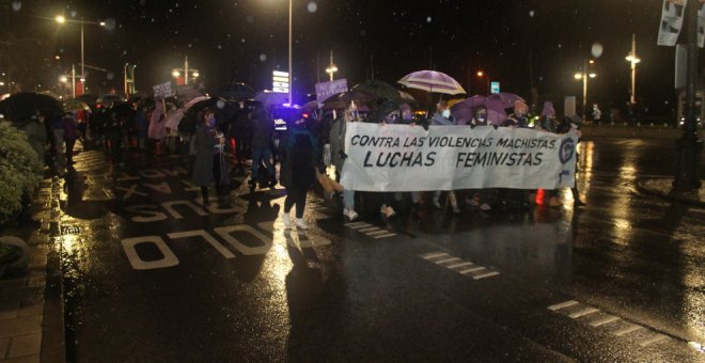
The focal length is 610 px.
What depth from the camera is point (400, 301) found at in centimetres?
563

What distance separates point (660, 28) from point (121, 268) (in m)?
12.5

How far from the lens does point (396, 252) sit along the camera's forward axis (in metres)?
7.50

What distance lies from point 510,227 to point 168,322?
5600mm

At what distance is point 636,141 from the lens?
32844mm

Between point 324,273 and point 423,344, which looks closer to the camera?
point 423,344

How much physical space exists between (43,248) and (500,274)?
553 cm

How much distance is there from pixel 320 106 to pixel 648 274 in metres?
11.4

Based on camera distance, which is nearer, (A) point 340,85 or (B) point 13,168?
(B) point 13,168

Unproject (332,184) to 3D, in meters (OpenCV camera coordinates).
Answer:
(-0.32, 0.04, 9.94)

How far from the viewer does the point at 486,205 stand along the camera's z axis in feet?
35.1

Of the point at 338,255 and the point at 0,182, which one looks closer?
the point at 0,182

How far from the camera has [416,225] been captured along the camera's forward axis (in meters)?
9.14

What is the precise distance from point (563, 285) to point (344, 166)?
4.06 metres

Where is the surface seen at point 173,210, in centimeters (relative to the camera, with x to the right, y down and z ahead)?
(-309, 51, 1058)

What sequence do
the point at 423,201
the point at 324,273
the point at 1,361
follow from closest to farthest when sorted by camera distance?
1. the point at 1,361
2. the point at 324,273
3. the point at 423,201

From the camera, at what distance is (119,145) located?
63.2 feet

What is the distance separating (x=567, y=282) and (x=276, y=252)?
3.39 m

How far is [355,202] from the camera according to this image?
1088 centimetres

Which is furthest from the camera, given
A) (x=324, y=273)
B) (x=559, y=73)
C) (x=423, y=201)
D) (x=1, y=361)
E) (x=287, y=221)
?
(x=559, y=73)

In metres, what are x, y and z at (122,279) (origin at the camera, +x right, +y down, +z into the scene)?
(-2.40, 1.02, 6.38)

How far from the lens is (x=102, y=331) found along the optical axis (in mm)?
4914

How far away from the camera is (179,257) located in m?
7.30
